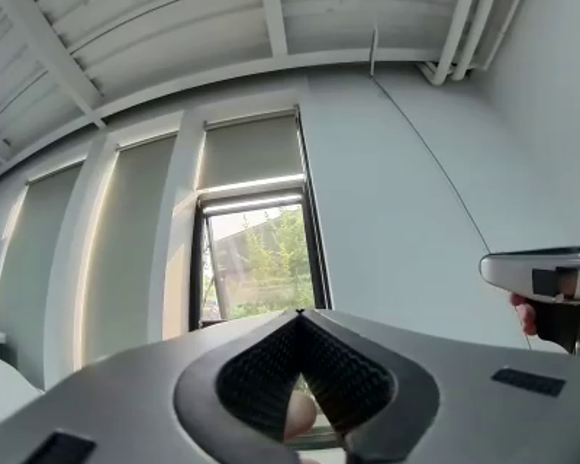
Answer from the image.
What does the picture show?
A wide-angle view looks up past a grey and black gripper at tall windows with blinds, a pale wall and a white beamed ceiling.
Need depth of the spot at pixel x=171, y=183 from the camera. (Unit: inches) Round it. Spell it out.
Forty-four inches
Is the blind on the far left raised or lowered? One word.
Lowered
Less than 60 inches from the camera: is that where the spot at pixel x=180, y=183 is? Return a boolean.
True
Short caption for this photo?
Gripper below a tall window
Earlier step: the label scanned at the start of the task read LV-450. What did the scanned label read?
LV-450
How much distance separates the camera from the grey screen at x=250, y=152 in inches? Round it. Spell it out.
Fifty-five inches
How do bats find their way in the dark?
Many bats use echolocation, making calls and listening for the echoes.
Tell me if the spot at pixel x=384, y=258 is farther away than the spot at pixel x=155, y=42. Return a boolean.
False
